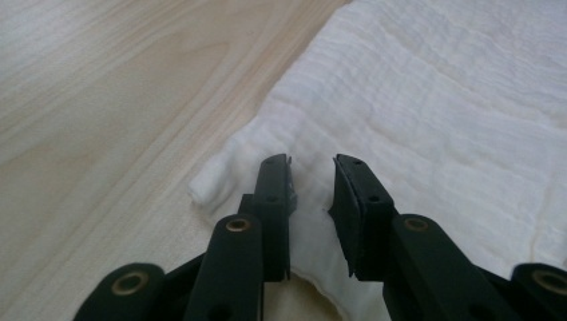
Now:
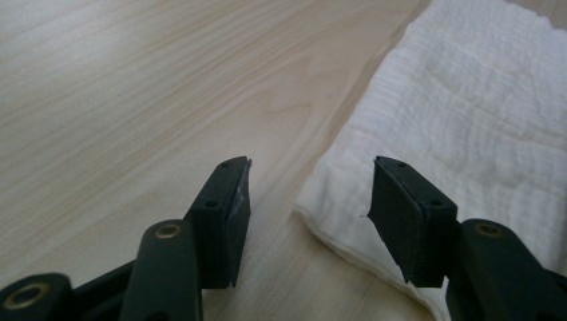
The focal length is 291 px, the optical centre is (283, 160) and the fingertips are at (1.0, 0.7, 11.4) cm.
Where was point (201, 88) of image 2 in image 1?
[102, 35]
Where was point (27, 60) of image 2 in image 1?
out of view
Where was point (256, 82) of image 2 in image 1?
[166, 24]
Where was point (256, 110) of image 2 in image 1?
[165, 53]
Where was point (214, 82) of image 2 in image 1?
[118, 28]
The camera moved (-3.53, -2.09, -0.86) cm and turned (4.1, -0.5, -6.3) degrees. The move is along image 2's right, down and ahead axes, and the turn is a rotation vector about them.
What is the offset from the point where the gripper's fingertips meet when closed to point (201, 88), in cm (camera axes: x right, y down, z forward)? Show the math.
Same point in image 1: (102, 35)
Lens distortion: small
Without the rotation = (102, 35) rotated by (-4.1, 0.5, 6.3) degrees = (124, 41)
Disparity in x = 124 - 201 = -77 px
Pixels from centre = 124 - 283 = -159 px
Depth = (focal length × move right - pixels from centre × move ahead) / disparity = (291 × (-3.53) - (-159) × (-0.86)) / (-77) = (-1027.23 - 136.74) / (-77) = -1163.97 / (-77) = 15.1 cm
Right of the camera = (x - centre x) × depth / focal length = (201 - 283) × 15.1 / 291 = -4.3 cm
Down from the camera = (y - centre y) × depth / focal length = (88 - 160) × 15.1 / 291 = -3.7 cm
Offset = (right, down, depth) - fingertips = (-4.3, -3.7, 15.1) - (1.0, 0.7, 11.4) = (-5.3, -4.4, 3.7) cm
Would closing now pinch that exact spot? no
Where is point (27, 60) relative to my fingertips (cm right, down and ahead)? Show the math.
Same point in image 1: out of view, so can't triangulate
Depth by eye ≈ 13.7 cm
Right of the camera ≈ -12.2 cm
Down from the camera ≈ -4.8 cm
Offset = (right, down, depth) - fingertips = (-12.2, -4.8, 13.7) - (1.0, 0.7, 11.4) = (-13.2, -5.5, 2.3) cm
Would closing now pinch that exact spot? no
